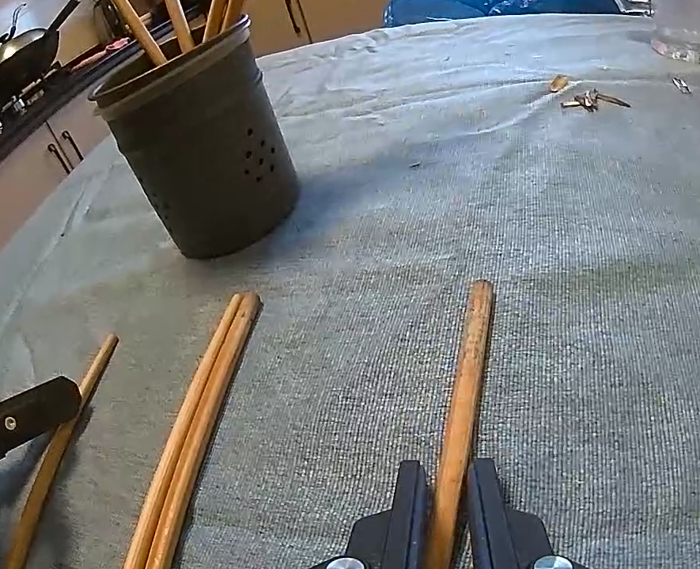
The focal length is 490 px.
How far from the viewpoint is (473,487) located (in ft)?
0.33

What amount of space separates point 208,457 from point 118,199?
0.28m

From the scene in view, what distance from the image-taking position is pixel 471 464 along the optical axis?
0.12 metres

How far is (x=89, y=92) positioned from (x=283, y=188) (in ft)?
3.96

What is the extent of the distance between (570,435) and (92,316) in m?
0.24

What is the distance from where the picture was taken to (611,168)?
0.655ft

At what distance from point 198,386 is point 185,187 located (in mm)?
92

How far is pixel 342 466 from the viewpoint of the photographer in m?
0.14

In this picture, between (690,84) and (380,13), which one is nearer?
(690,84)

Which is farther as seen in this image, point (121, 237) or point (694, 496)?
point (121, 237)

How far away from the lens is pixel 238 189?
0.22 metres

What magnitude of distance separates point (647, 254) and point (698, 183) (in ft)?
0.21

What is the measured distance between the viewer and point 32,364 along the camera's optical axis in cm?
23.6

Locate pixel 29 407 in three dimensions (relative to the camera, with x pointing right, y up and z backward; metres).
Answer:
(-0.134, -0.043, -0.163)

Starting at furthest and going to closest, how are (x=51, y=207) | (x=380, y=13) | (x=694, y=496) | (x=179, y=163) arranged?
(x=380, y=13)
(x=51, y=207)
(x=179, y=163)
(x=694, y=496)

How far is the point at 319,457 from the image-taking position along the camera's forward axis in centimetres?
13.9

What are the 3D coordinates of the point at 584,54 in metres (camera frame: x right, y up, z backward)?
(0.170, 0.186, -0.315)

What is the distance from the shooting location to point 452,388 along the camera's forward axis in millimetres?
142

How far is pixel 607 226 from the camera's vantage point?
0.565 ft

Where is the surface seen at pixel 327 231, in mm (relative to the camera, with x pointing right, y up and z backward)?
(-11, 24, -223)

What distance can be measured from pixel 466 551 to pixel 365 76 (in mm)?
362

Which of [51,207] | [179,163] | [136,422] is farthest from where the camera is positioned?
[51,207]
